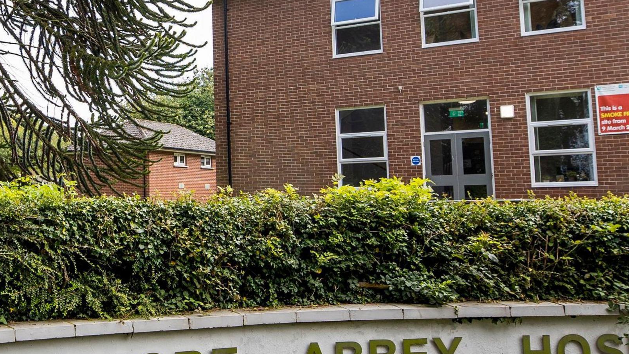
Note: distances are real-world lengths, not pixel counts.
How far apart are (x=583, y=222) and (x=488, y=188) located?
781 centimetres

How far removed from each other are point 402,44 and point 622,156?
448 cm

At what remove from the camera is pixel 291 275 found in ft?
19.2

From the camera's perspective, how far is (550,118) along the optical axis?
13.9 metres

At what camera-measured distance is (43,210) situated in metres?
4.88

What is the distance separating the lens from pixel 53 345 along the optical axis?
4.74 metres

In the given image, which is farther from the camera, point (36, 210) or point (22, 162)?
point (22, 162)

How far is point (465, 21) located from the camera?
14462mm

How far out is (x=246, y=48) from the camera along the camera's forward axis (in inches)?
630

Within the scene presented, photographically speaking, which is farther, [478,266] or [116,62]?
[116,62]

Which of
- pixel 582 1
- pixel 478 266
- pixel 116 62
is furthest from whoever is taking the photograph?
pixel 582 1

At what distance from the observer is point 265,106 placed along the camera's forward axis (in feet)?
51.8

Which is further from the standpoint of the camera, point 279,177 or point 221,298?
point 279,177

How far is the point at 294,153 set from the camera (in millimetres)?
15486

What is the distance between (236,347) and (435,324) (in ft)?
5.27

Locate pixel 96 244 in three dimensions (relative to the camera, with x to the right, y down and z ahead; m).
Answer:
(-1.63, 0.50, 5.06)

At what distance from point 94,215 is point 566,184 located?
1051 cm

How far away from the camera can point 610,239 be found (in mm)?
6334

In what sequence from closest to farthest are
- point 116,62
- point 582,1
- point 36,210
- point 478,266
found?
point 36,210 < point 478,266 < point 116,62 < point 582,1

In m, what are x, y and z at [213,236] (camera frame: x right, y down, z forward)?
(-0.83, 0.47, 5.57)

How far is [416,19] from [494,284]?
955 cm

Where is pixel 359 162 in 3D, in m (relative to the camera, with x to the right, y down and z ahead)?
(0.85, -0.34, 15.06)

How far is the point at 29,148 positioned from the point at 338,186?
15.5 feet
